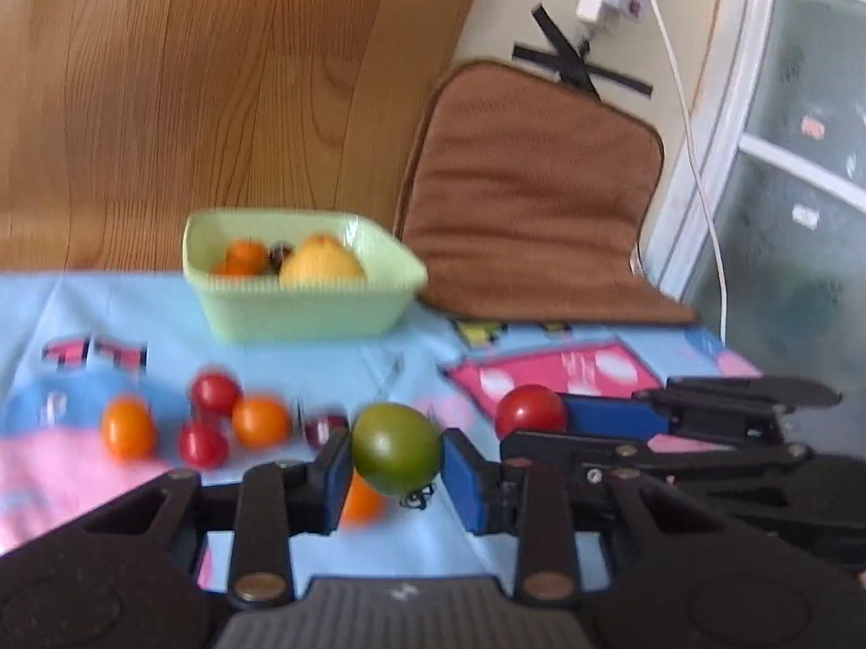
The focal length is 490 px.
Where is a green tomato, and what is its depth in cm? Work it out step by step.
Location: (395, 448)
Opposite edges: (393, 496), (399, 403)
Apparent size = sqrt((399 - 393)**2 + (496 - 403)**2) = 93 px
Actual size ~ 2.9 cm
Distance = focal length * actual size / apparent size = 490 * 2.9 / 93 = 15.3 cm
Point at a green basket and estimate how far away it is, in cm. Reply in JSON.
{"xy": [301, 310], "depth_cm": 31.4}
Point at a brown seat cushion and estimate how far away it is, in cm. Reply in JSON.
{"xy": [530, 205], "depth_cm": 54.3}
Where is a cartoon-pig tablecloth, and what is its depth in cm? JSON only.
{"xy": [32, 336], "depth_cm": 26.7}
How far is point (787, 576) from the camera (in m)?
0.047
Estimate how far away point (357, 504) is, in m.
0.204
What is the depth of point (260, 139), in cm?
41.5
